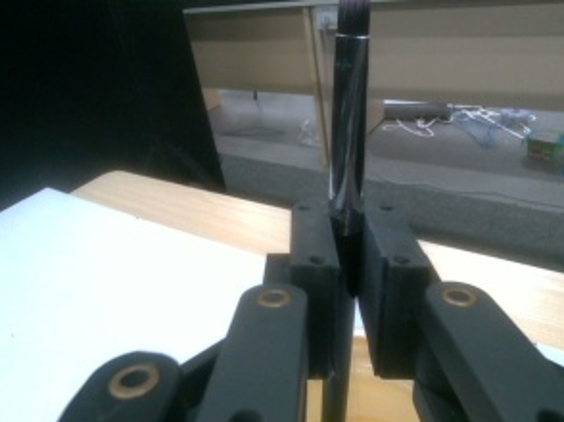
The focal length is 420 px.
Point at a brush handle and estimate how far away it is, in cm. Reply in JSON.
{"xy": [346, 173], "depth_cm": 9.4}
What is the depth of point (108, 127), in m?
1.429
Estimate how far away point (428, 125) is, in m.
2.080
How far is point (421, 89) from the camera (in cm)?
151.5
